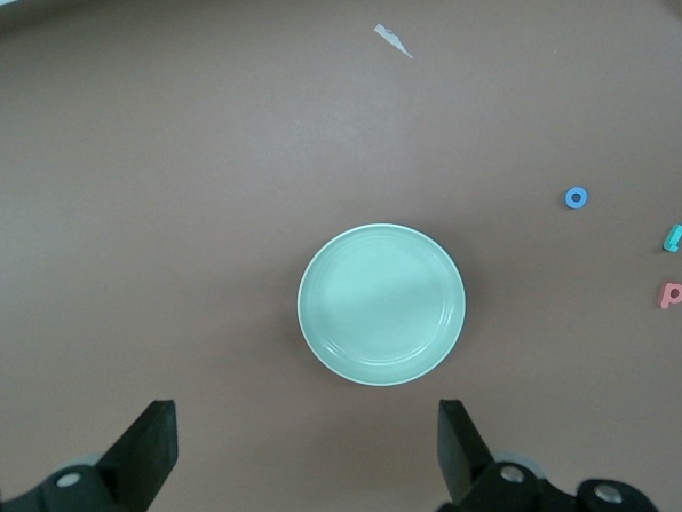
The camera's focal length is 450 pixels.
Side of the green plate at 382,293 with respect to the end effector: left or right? The green plate at 382,293? right.
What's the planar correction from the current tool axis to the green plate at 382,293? Move the gripper 0.066 metres to the right and 0.034 metres down.
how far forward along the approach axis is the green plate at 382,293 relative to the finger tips 0.379 metres ahead.
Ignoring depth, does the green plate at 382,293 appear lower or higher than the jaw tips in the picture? The green plate at 382,293 is higher in the picture.
